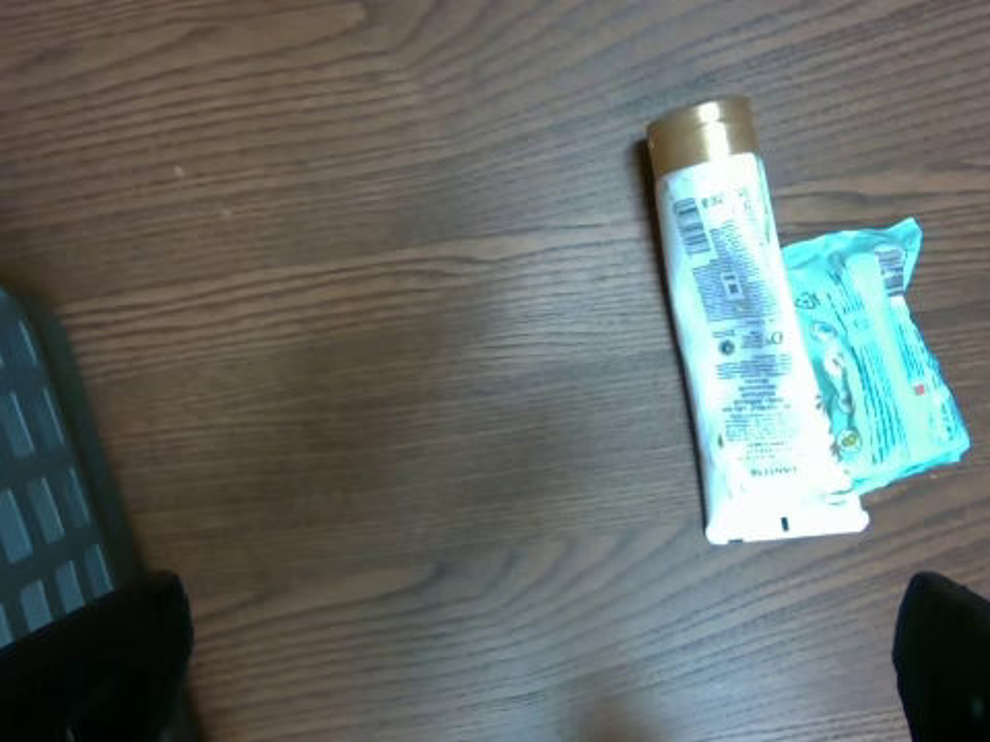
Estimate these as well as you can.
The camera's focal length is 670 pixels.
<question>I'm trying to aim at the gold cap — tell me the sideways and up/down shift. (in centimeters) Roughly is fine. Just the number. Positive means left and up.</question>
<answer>[-8, +4]</answer>
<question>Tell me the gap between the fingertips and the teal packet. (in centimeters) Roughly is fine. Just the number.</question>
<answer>28</answer>
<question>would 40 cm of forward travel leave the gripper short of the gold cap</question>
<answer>No</answer>
